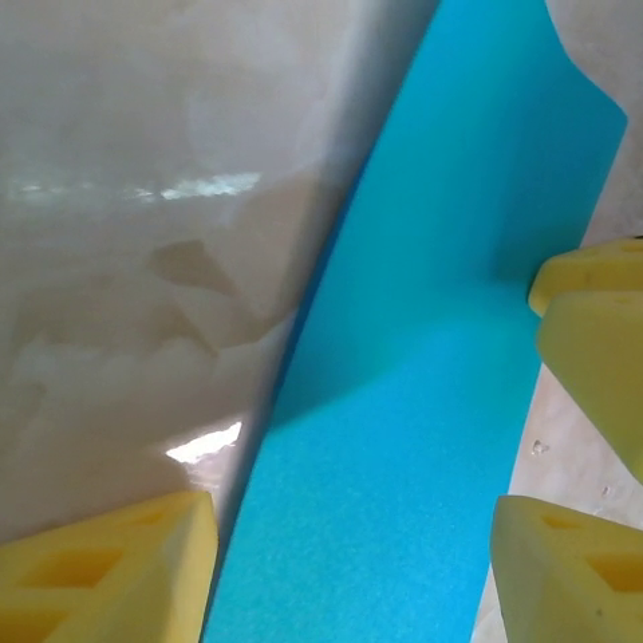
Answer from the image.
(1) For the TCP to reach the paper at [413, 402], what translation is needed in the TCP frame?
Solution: 14 millimeters to the right, 0 millimeters up and 36 millimeters forward
